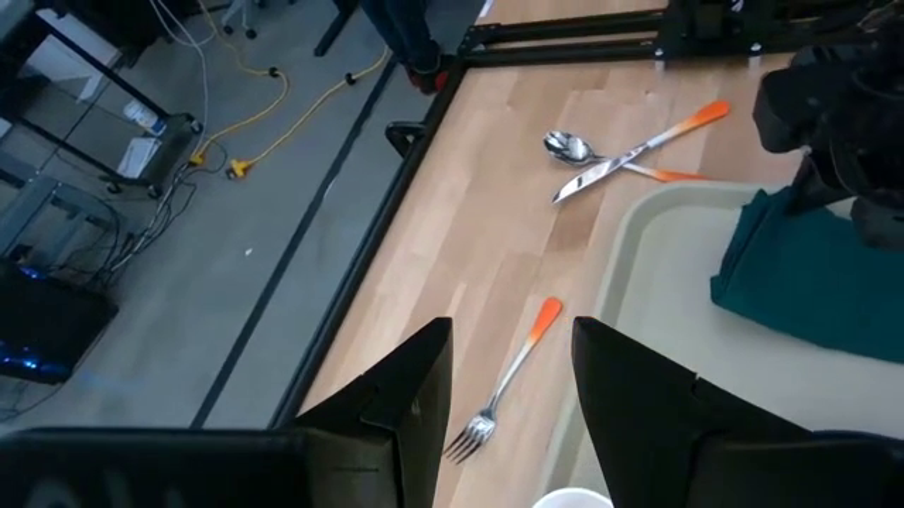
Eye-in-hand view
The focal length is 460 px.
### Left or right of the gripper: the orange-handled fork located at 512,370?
In this image, the orange-handled fork located at 512,370 sits on the gripper's right.

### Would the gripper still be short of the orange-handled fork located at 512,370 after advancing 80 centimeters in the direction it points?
no

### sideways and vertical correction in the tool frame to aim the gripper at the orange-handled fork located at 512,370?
In the gripper's frame, pointing the fingers straight at the orange-handled fork located at 512,370 calls for a shift of 4.9 centimeters to the right and 22.7 centimeters down.

